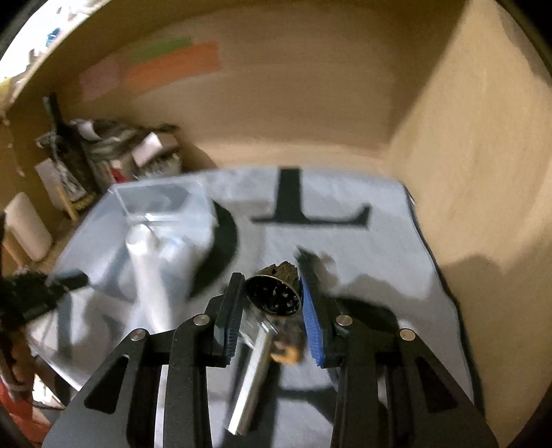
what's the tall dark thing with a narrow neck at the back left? looks like a bottle
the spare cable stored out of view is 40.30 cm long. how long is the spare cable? 40.30 cm
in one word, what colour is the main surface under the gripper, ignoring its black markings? grey
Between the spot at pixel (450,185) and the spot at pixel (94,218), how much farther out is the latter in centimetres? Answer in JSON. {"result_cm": 10.9}
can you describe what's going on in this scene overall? a black two-fingered gripper reaches over a grey surface with bold black markings, with a dark rounded object between its fingertips. a pale container with things inside sits to the left, and assorted items are gathered behind it. tan walls curve around the back and right side.
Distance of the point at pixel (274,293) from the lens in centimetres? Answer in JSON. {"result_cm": 12.2}
